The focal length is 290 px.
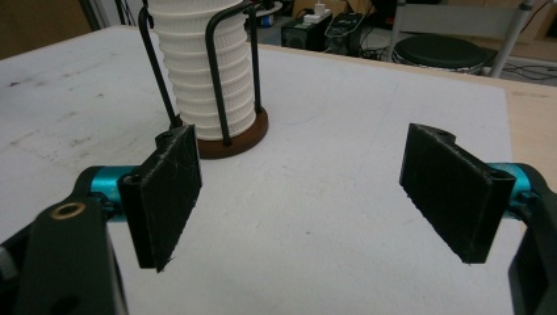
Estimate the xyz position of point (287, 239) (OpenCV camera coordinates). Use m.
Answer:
(0.007, 0.058, 0.204)

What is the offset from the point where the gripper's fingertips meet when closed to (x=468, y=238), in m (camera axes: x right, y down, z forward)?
(0.044, 0.014, -0.034)

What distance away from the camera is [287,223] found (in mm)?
215

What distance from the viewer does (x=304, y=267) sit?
187 millimetres

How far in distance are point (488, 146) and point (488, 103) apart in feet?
0.307

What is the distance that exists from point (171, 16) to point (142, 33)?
0.047 metres

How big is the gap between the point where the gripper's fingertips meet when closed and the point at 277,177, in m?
0.142

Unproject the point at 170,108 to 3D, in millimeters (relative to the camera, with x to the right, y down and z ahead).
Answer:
(-106, -49, 281)

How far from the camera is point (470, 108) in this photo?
327 millimetres

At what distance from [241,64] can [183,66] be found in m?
0.049

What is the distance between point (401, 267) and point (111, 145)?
0.972 ft

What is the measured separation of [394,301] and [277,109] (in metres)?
0.238

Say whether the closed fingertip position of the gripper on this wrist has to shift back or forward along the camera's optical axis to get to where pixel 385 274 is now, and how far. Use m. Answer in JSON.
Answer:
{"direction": "forward", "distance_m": 0.068}

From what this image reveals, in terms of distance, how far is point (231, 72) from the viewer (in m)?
0.247

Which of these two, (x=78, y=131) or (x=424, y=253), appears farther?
(x=78, y=131)

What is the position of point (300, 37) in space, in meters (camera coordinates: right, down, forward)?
(0.126, -0.675, 1.590)

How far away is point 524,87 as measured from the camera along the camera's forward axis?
365mm

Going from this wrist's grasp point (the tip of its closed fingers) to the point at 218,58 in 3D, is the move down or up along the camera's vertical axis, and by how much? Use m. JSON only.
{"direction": "up", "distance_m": 0.090}

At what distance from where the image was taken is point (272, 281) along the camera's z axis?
0.593 ft

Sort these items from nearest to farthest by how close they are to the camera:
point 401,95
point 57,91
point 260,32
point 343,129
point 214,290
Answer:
point 214,290
point 343,129
point 401,95
point 57,91
point 260,32

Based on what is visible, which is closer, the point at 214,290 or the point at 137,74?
the point at 214,290

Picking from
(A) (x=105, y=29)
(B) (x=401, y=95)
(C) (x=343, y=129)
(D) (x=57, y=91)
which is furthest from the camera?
(A) (x=105, y=29)

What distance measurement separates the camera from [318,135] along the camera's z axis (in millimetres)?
300

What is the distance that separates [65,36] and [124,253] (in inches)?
79.85

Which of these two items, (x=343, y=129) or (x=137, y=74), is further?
(x=137, y=74)

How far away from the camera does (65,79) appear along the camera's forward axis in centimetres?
44.7

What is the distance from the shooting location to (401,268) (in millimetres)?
184
